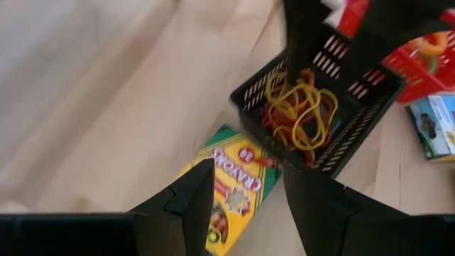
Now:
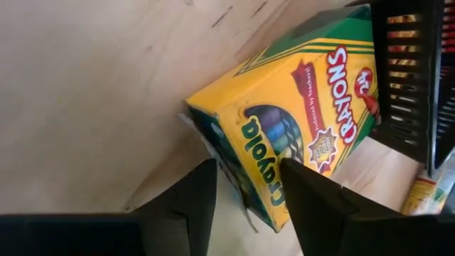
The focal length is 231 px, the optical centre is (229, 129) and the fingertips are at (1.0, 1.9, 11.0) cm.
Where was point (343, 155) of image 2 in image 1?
[258, 199]
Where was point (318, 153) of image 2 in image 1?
[233, 204]
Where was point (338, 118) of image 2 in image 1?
[237, 180]
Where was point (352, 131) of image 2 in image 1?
[257, 182]
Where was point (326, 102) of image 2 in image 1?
[223, 176]
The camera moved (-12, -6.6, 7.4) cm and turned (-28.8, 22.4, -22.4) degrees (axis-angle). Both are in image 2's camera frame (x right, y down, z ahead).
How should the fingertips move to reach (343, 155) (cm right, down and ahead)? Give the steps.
Same point in image 1: (258, 199)
Lens distortion: small
Corrected for the turn = (258, 199) rotated by (28.8, -22.4, 22.4) degrees = (160, 69)
Disparity in x = 160 - 343 = -183 px
Pixels from centre = 160 - 229 = -69 px
Depth = (focal length * move right - pixels from centre * move ahead) / disparity = (231 * (-12) - (-69) * 7.4) / (-183) = (-2772 - (-510.6)) / (-183) = -2261.4 / (-183) = 12.4 cm
Right of the camera = (x - centre x) * depth / focal length = (343 - 229) * 12.4 / 231 = 6.1 cm
Down from the camera = (y - centre y) * depth / focal length = (155 - 129) * 12.4 / 231 = 1.4 cm
From the fingertips = (right, down, depth) - fingertips = (6.1, 1.4, 12.4) - (1.0, 1.9, 11.0) = (5.1, -0.5, 1.4) cm
Between the fingers? no
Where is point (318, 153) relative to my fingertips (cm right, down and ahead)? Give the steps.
Same point in image 1: (233, 204)
Lens distortion: small
Corrected for the turn = (233, 204) rotated by (28.8, -22.4, 22.4) degrees = (132, 64)
Disparity in x = 132 - 318 = -186 px
Pixels from centre = 132 - 229 = -97 px
Depth = (focal length * move right - pixels from centre * move ahead) / disparity = (231 * (-12) - (-97) * 7.4) / (-186) = (-2772 - (-717.8)) / (-186) = -2054.2 / (-186) = 11.0 cm
Right of the camera = (x - centre x) * depth / focal length = (318 - 229) * 11.0 / 231 = 4.2 cm
Down from the camera = (y - centre y) * depth / focal length = (153 - 129) * 11.0 / 231 = 1.1 cm
From the fingertips = (right, down, depth) - fingertips = (4.2, 1.1, 11.0) - (1.0, 1.9, 11.0) = (3.2, -0.8, 0.0) cm
Between the fingers? maybe
